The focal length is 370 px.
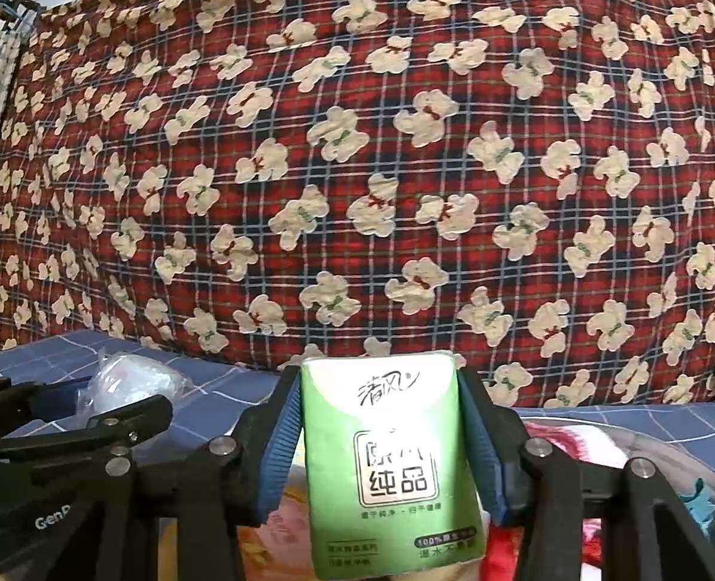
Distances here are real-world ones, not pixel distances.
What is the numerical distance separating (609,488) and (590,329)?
1.468ft

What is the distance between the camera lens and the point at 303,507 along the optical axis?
0.187 m

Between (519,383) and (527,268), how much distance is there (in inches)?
6.23

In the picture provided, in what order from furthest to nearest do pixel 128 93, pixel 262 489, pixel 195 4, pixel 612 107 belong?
pixel 128 93, pixel 195 4, pixel 612 107, pixel 262 489

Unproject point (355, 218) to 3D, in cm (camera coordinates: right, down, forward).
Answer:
(-0.3, -8.8, 44.5)

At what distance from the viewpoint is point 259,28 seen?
1.461 feet

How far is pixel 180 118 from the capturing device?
46.1 centimetres

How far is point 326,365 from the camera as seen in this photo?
0.355ft

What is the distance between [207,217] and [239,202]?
0.054 metres

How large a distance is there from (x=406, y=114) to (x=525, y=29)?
0.214 meters

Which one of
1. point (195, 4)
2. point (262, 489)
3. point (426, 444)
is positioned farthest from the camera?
point (195, 4)

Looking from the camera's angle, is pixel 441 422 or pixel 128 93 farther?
pixel 128 93

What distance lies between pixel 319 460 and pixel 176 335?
517mm

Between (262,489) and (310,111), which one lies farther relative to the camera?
(310,111)

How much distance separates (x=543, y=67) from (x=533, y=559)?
1.690 feet

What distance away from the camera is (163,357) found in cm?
50.7

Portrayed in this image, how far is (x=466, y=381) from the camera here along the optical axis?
105 mm

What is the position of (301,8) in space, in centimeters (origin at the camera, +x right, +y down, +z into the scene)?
(-9.2, -42.2, 42.8)

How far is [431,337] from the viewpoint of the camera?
46.7 centimetres

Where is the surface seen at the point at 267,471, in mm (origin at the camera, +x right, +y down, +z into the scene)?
(-21, 42, 76)

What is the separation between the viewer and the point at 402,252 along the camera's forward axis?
44.6 centimetres

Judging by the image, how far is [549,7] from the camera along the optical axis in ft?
1.141

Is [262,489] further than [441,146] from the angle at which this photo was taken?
No
